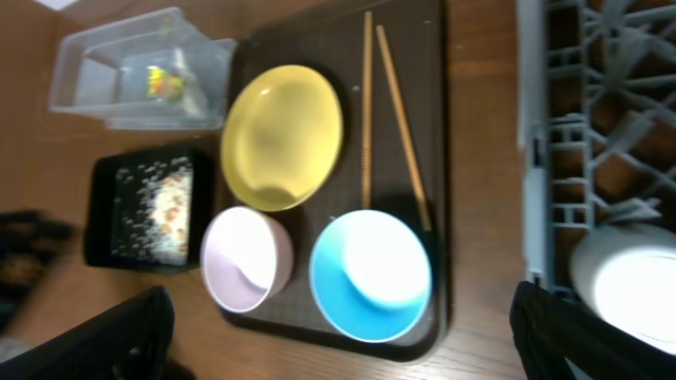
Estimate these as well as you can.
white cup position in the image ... column 628, row 277
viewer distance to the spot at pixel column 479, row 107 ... 33cm
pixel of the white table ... not in frame
